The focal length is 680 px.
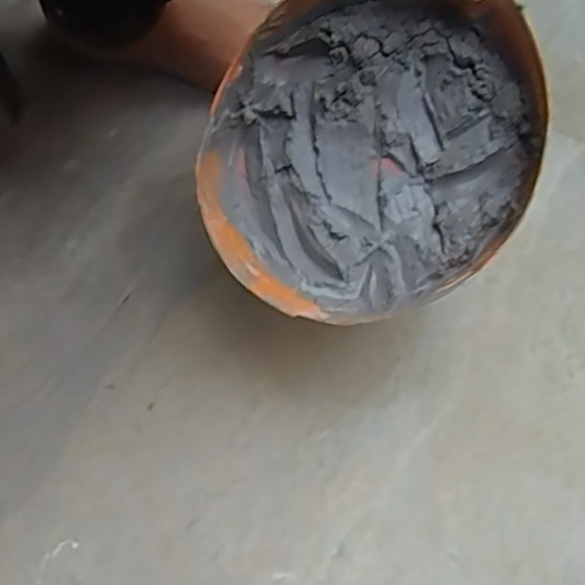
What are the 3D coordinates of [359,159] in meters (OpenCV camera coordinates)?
(0.038, -0.075, 0.384)

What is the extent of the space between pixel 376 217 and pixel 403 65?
0.273ft

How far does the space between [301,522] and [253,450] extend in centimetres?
4.9

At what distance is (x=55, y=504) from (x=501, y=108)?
33.3 centimetres

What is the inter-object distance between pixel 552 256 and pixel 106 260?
0.313m

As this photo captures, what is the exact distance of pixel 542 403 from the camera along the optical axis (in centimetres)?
42.9

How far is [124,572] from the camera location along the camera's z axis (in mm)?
381

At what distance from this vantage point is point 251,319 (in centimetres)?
44.1

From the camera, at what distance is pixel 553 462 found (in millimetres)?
411

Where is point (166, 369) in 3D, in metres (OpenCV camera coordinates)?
(-0.080, 0.049, 0.432)

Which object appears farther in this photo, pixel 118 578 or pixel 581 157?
pixel 581 157

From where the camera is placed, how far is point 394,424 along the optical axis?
1.381 ft

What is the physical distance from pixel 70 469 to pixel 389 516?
0.190 meters

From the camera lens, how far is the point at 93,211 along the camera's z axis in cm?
48.4

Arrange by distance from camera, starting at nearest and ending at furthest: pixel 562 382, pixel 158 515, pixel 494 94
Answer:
1. pixel 494 94
2. pixel 158 515
3. pixel 562 382

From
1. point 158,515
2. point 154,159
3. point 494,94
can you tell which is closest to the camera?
point 494,94

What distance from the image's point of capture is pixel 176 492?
40.0 cm

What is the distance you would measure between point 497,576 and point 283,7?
331 mm

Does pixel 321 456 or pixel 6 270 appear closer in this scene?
pixel 321 456

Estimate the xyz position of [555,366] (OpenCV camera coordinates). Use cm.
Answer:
(16.8, 4.7, 44.0)

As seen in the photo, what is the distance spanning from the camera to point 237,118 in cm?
38.2

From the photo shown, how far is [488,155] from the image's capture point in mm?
360

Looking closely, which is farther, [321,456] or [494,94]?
[321,456]
